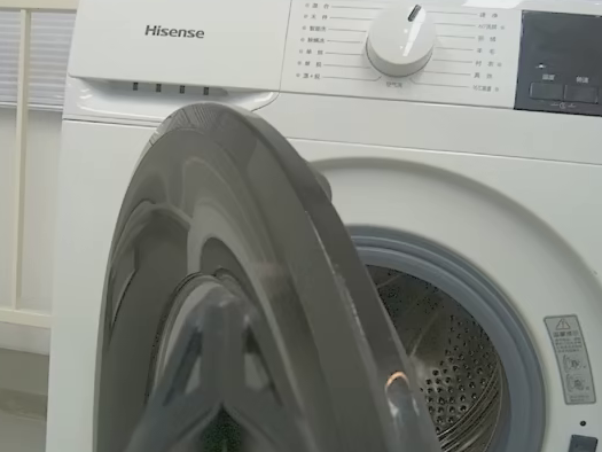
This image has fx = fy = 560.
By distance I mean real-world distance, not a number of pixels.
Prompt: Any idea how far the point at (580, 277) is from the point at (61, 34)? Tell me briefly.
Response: Somewhere around 1.018 m.

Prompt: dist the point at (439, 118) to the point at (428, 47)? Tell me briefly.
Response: Roughly 0.057 m.

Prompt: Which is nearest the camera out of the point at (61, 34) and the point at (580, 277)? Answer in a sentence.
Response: Pretty sure it's the point at (580, 277).

